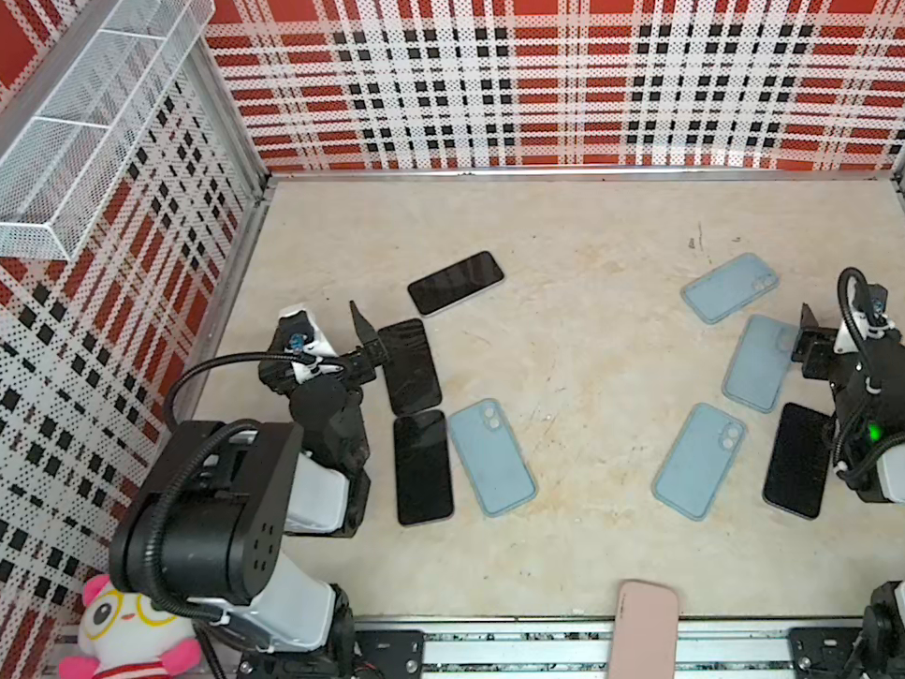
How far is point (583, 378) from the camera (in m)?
0.981
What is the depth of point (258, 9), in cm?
101.7
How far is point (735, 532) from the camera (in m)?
0.845
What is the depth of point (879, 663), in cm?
67.8
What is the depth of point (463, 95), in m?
1.164
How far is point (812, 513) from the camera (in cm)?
85.3
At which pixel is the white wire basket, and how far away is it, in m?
(28, 203), 0.687 m
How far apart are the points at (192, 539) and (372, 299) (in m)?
0.631
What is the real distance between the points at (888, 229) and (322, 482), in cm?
97.2
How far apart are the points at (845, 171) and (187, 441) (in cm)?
113.5
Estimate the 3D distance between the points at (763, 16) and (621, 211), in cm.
38.6
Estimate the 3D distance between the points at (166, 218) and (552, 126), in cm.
63.3
